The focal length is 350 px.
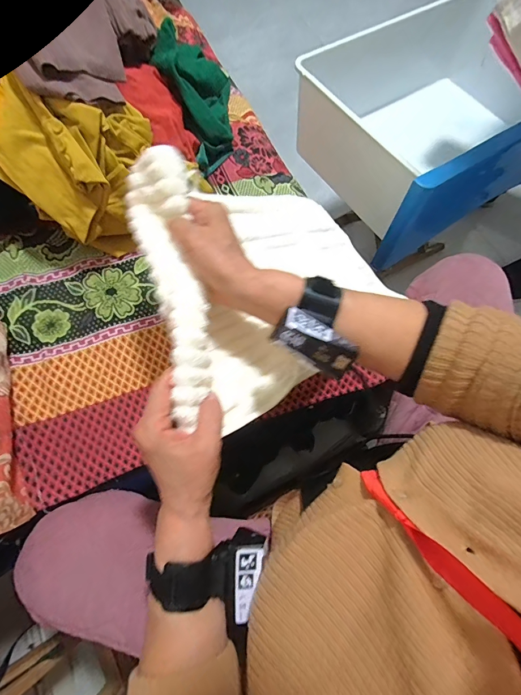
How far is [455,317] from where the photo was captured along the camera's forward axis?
0.286 metres

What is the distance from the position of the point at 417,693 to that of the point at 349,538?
10.0 centimetres

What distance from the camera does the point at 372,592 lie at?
220 mm

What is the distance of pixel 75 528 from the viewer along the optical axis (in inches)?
14.95

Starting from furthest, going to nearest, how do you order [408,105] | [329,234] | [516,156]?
[516,156], [408,105], [329,234]

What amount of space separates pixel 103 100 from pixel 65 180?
0.109m

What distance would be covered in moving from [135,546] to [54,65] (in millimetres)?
559

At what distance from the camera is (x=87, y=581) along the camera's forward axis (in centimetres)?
35.7

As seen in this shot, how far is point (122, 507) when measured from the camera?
0.422 meters

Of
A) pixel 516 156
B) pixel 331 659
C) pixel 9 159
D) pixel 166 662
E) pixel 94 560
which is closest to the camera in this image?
pixel 331 659

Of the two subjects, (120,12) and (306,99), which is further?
(306,99)

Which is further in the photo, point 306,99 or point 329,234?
point 306,99

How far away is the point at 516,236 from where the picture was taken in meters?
1.355

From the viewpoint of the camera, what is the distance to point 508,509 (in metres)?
0.194

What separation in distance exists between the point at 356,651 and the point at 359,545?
0.200 ft

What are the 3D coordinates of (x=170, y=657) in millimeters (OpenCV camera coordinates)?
(-68, 236, 270)

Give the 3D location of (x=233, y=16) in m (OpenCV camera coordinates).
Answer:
(-0.150, -1.811, 1.941)

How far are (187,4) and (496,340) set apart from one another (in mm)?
2454

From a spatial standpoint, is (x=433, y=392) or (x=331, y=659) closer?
(x=331, y=659)

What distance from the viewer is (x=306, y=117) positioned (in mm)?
717

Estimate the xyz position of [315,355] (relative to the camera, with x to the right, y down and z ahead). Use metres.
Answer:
(0.043, 0.006, 0.277)

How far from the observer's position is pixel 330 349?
27.8cm

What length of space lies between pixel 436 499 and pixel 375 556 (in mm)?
56
